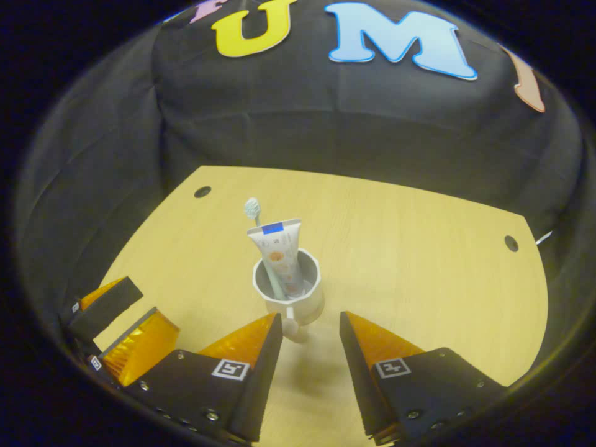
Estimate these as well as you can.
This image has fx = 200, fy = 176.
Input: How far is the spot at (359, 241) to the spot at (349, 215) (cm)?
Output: roughly 7.8 cm
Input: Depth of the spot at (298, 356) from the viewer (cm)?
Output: 22.1 cm from the camera.
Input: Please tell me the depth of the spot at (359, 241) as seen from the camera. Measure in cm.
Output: 35.6 cm.
